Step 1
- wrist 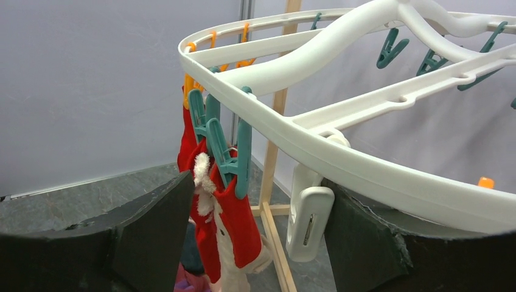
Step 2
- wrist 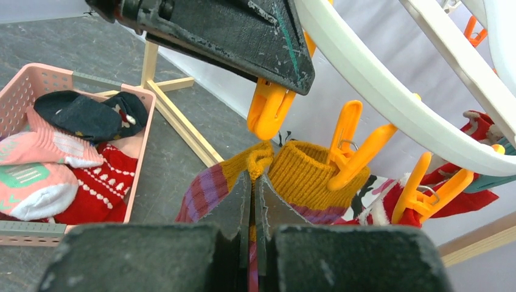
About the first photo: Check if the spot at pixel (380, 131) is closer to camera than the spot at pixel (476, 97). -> No
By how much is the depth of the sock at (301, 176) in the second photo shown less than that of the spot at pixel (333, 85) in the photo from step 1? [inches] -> 15.8 inches
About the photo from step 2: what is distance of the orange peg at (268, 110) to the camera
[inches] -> 5.7 inches
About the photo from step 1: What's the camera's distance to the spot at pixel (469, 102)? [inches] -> 15.0 inches
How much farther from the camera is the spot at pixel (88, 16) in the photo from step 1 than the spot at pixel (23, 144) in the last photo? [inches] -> 9.7 inches
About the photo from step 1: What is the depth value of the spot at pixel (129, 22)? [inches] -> 24.9 inches
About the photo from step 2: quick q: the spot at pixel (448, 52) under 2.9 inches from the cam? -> No
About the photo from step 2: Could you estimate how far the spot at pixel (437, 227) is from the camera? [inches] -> 24.8 inches
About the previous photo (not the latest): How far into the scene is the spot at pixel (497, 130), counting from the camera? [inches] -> 14.0 inches
